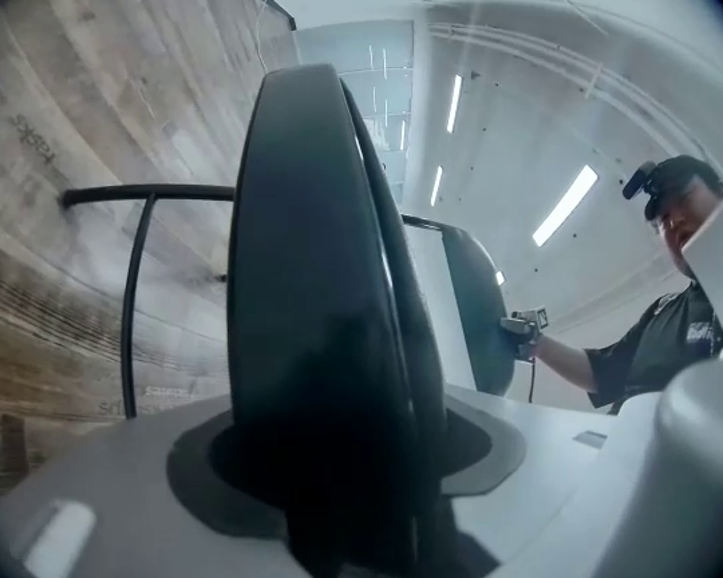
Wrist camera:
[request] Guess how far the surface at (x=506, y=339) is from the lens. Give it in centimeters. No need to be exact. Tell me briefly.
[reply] The distance from the camera to the surface at (x=506, y=339) is 46 centimeters.
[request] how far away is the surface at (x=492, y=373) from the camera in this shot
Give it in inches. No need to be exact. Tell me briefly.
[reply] The surface at (x=492, y=373) is at a depth of 17 inches.
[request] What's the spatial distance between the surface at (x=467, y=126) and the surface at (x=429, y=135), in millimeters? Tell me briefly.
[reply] Straight-line distance, the surface at (x=467, y=126) to the surface at (x=429, y=135): 1012 millimeters.
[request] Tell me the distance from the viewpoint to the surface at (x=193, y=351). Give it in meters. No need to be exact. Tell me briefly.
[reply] The surface at (x=193, y=351) is at a depth of 0.37 meters.
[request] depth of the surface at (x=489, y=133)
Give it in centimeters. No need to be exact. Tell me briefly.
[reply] The distance from the camera to the surface at (x=489, y=133) is 316 centimeters.
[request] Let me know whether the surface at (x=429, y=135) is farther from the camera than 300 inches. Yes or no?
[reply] no
